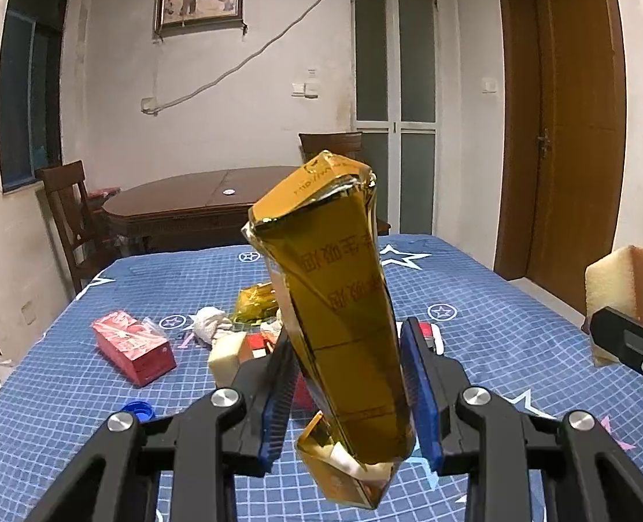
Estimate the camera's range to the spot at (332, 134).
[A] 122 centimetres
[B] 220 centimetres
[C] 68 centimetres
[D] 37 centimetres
[B] 220 centimetres
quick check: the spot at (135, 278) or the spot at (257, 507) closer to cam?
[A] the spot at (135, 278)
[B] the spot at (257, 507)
[B] the spot at (257, 507)
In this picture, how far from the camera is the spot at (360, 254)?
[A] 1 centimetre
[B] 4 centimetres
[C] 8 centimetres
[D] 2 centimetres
[C] 8 centimetres
